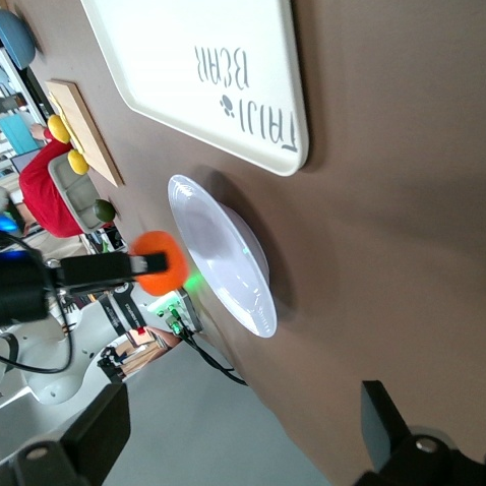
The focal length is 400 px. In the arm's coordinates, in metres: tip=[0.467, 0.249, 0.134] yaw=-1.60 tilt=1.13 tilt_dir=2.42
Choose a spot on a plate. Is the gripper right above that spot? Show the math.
Plate: pixel (225, 249)
Going straight down, the gripper lands at: (446, 237)
Error right in the picture ~ -0.232 m
Error up in the picture ~ -0.231 m
Picture right, in the arm's axes = (cos(yaw), sin(yaw)) = (cos(-1.60), sin(-1.60)) = (-0.029, -1.000)
Picture up, in the arm's axes = (-sin(yaw), cos(yaw)) = (1.000, -0.029)
Move = error right * picture right + error up * picture up = -0.232 * (-0.029, -1.000) + (-0.231) * (1.000, -0.029) = (-0.224, 0.239) m
New position = tip + move = (0.467, 0.249) + (-0.224, 0.239) = (0.243, 0.488) m
Distance to move = sqrt((-0.224)**2 + 0.239**2) = 0.328 m
Lined up (within 0.02 m)? 0.328 >= 0.02, so no
